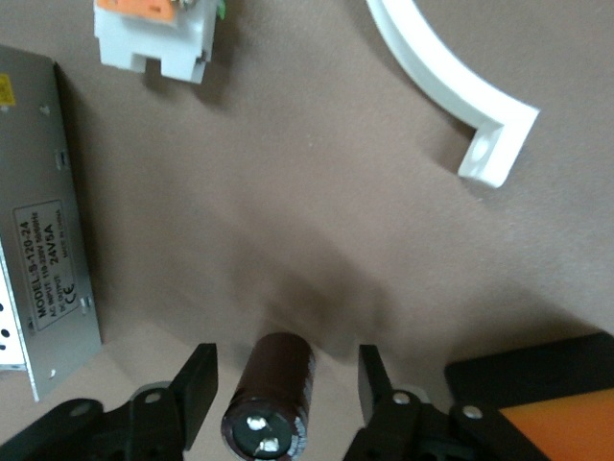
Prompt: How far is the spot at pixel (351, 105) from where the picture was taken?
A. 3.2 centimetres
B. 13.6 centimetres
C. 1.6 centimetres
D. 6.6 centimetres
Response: B. 13.6 centimetres

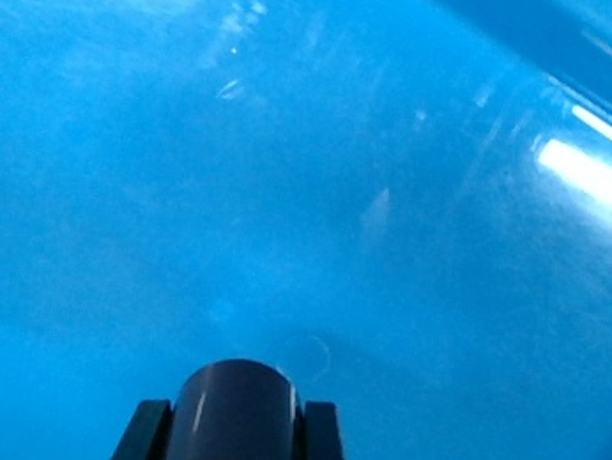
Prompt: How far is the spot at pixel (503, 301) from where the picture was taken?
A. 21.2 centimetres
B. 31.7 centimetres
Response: A. 21.2 centimetres

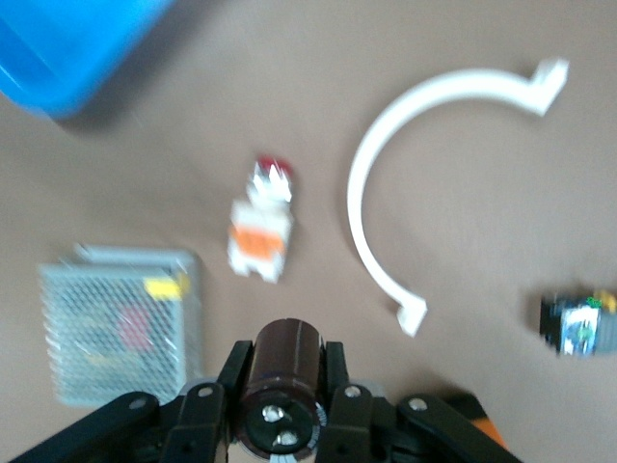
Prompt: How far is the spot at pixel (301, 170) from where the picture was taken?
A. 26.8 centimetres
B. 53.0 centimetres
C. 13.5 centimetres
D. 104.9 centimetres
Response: A. 26.8 centimetres

